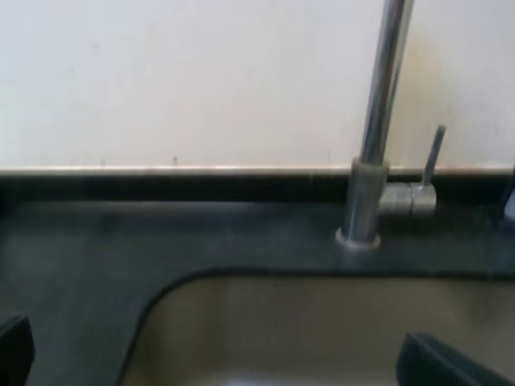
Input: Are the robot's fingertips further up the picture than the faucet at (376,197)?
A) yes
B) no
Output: B)
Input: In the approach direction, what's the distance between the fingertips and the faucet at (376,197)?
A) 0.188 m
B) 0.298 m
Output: B)
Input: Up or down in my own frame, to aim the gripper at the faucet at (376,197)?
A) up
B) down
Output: B)
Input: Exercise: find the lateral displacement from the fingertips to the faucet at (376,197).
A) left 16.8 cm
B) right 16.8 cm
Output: B)
